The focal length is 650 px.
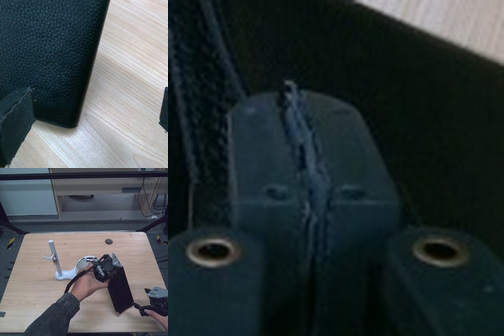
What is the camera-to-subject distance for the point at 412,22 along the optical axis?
0.309 metres

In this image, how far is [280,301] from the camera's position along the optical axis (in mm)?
84

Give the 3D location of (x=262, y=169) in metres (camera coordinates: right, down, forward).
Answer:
(-0.010, 0.000, 0.088)

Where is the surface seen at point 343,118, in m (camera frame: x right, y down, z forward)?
(0.001, -0.008, 0.105)

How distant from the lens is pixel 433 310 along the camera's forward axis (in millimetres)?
68

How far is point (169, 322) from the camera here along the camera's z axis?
63 millimetres

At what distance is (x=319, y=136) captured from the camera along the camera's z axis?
0.314 feet

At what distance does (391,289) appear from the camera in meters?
0.076

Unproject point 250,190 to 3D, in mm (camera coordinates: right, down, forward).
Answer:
(-11, 3, 84)

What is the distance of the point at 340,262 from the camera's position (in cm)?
8.4

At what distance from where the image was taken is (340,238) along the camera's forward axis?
0.272 ft

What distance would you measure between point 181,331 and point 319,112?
0.168 ft

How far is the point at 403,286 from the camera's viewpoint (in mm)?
72
